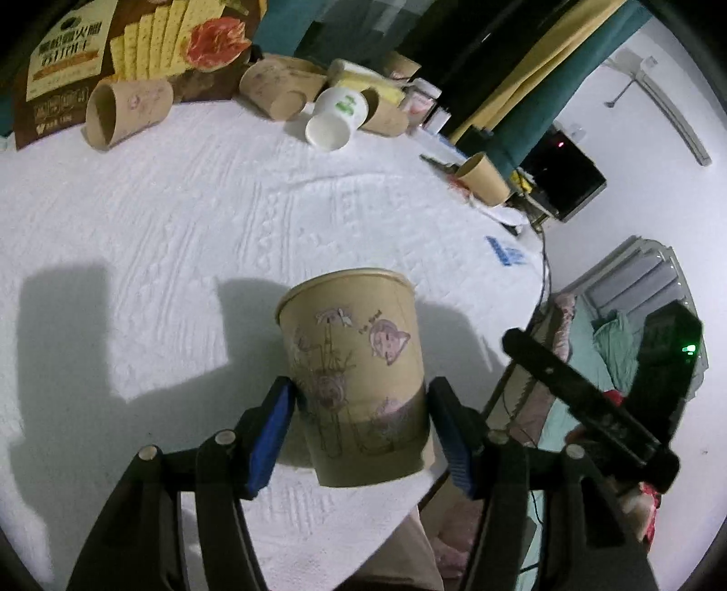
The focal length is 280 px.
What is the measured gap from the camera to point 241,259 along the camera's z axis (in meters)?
0.17

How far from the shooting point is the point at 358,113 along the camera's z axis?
0.924 ft

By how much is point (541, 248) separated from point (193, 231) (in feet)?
1.86

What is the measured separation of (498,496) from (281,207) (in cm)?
23.2

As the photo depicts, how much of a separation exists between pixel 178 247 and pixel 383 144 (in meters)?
0.36

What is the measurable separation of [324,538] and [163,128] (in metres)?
0.38

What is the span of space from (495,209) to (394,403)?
0.47m

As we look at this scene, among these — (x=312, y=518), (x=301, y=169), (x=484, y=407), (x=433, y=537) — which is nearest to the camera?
(x=312, y=518)

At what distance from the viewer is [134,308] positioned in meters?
0.12

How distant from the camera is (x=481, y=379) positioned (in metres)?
0.23

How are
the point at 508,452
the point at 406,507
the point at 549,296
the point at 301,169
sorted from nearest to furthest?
the point at 508,452 → the point at 406,507 → the point at 301,169 → the point at 549,296

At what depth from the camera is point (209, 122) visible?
23.5cm

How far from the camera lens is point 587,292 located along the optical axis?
156.7 centimetres

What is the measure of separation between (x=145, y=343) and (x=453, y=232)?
0.34 m

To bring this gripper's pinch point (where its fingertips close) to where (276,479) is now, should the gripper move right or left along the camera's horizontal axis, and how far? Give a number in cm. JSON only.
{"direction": "left", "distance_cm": 4.2}

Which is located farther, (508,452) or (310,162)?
(310,162)

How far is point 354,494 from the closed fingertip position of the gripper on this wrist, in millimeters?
68

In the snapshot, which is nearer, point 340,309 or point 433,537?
point 340,309

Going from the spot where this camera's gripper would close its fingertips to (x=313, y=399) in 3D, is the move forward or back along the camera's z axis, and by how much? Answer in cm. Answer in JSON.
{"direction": "back", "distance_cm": 2.8}

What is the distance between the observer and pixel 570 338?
44.34 inches

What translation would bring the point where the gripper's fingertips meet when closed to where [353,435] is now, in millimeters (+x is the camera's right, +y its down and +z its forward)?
(-2, 10, -38)

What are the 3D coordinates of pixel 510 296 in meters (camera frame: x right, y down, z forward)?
(0.198, -0.018, 0.330)

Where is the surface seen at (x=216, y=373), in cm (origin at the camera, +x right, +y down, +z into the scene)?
(-7.6, 3.3, 13.1)

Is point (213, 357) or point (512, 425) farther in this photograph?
point (512, 425)

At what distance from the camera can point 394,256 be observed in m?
0.25

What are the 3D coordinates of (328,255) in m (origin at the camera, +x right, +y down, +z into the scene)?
(-0.025, -0.042, 0.212)

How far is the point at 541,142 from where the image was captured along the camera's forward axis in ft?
3.80
